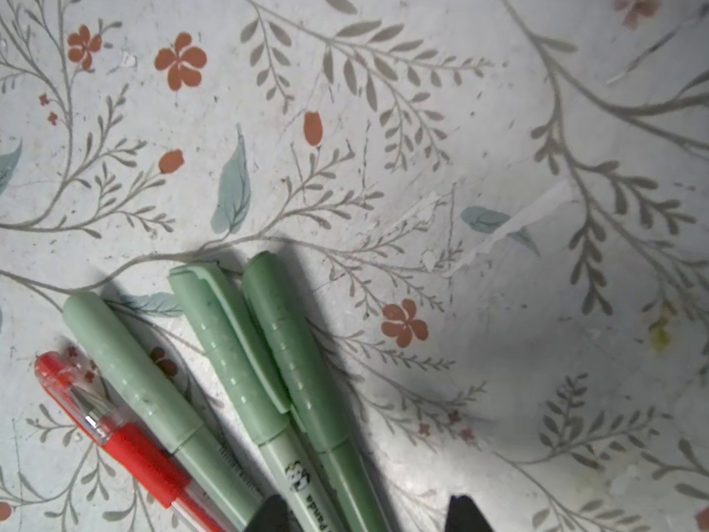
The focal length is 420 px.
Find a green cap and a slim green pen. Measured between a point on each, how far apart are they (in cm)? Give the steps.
Green cap: pixel (268, 291), depth ~ 12.3 cm
Slim green pen: pixel (135, 376), depth ~ 13.5 cm
Gap across the image ~ 5.3 cm
Depth gap = 13.5 - 12.3 = 1.2 cm
Distance = sqrt(gap across the image**2 + depth gap**2) = sqrt(5.3**2 + 1.2**2) = 5.4 cm
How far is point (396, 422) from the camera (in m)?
0.133
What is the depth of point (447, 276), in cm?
12.6
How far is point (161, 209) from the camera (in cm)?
14.0
